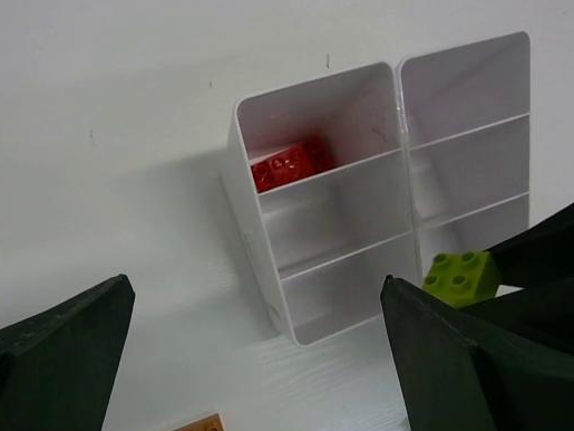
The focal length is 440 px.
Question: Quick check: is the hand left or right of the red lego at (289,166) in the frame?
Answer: left

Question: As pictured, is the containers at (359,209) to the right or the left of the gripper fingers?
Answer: right

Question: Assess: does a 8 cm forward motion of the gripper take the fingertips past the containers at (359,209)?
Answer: No.

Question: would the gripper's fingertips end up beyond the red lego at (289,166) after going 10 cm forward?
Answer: No.

